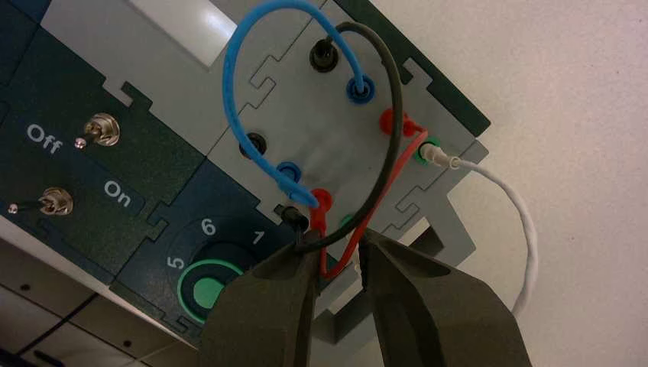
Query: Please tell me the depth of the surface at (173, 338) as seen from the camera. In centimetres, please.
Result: It's roughly 46.1 cm from the lens.
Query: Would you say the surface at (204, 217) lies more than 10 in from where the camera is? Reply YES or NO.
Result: NO.
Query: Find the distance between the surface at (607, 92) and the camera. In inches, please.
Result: 9.3 in or so.
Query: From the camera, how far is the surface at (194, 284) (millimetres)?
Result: 171 mm.
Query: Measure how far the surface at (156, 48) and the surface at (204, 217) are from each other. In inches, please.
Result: 3.5 in
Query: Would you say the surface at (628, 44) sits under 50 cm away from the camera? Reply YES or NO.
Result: YES.
